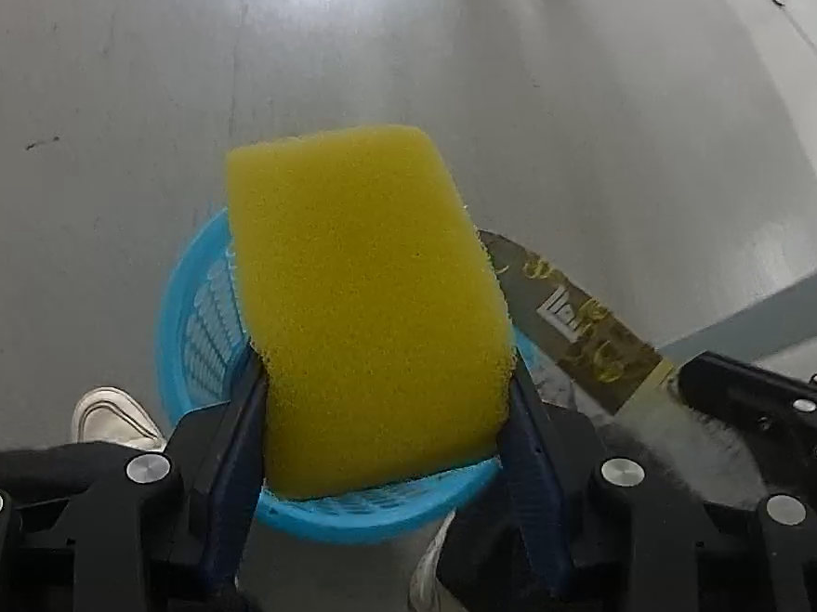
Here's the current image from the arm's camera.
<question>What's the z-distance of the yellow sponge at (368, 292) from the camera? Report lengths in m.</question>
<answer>About 0.118 m.</answer>
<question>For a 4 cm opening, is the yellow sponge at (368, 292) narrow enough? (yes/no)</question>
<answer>No.</answer>
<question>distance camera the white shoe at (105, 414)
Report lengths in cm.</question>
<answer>It's about 46.9 cm away.</answer>
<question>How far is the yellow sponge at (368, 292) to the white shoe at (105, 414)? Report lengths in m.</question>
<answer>Looks like 0.460 m.</answer>
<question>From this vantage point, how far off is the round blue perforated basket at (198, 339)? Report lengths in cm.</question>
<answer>I'd estimate 40.6 cm.</answer>
